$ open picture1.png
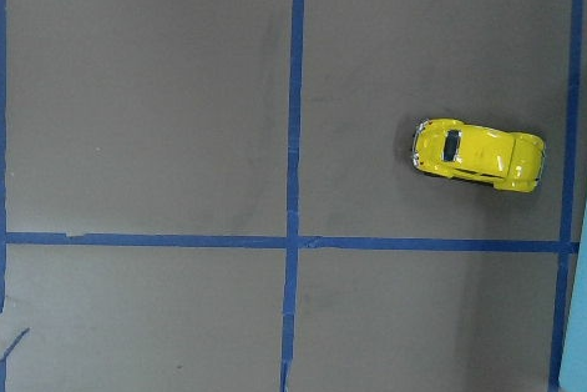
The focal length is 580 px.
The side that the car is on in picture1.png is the right.
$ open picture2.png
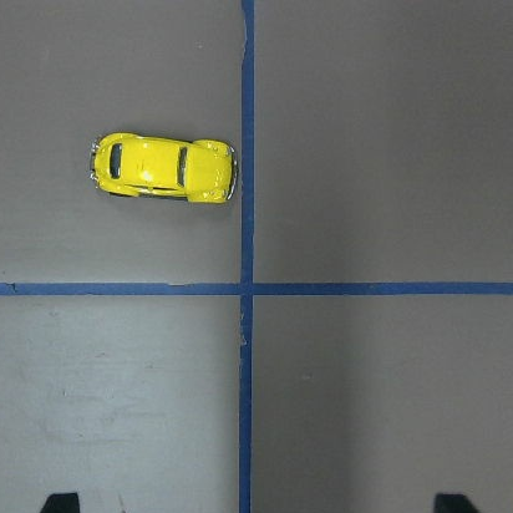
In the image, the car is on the left.
